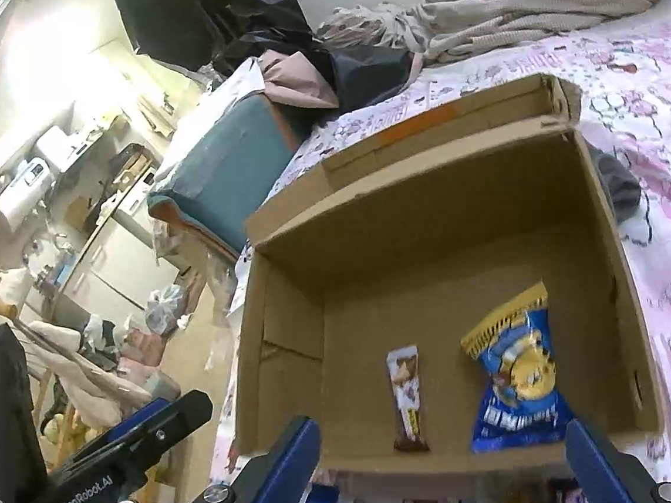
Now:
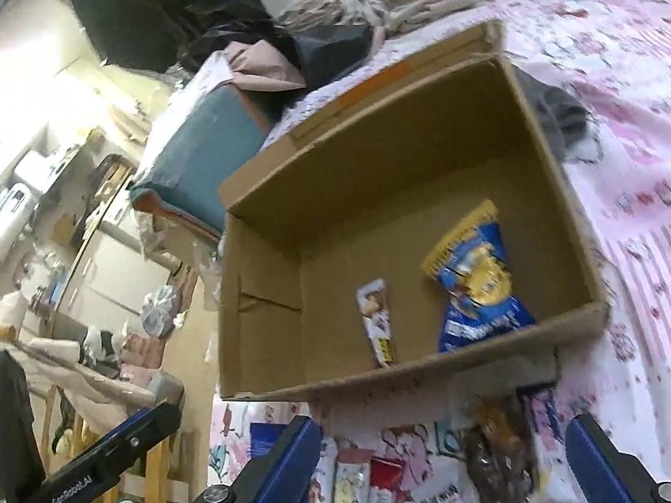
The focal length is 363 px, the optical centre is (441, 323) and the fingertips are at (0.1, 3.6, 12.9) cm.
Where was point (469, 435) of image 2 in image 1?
out of view
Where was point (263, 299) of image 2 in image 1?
[284, 347]
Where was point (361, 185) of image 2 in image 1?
[401, 242]
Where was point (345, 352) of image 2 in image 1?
[369, 416]
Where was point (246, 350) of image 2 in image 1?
[264, 401]
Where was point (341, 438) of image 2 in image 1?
[359, 501]
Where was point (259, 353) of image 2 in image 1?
[276, 404]
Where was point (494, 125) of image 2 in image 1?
[555, 199]
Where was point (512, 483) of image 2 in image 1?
out of view
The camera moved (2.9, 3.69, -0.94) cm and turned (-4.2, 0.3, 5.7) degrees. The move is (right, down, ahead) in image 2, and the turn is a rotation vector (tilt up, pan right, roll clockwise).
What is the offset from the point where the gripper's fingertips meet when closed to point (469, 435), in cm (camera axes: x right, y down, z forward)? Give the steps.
Same point in image 1: out of view, so can't triangulate
Depth ≈ 23.6 cm
Right of the camera ≈ 1.9 cm
Down from the camera ≈ 7.6 cm
From the fingertips = (right, down, depth) − fingertips = (1.9, 7.6, 23.6) − (0.1, 3.6, 12.9) = (1.8, 4.0, 10.7) cm
Between the fingers? no
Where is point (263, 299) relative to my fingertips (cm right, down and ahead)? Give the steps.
Same point in image 1: (284, 347)
Lens distortion: too large to triangulate
Depth ≈ 31.5 cm
Right of the camera ≈ -17.0 cm
Down from the camera ≈ -2.3 cm
From the fingertips = (right, down, depth) − fingertips = (-17.0, -2.3, 31.5) − (0.1, 3.6, 12.9) = (-17.1, -5.9, 18.6) cm
Between the fingers? no
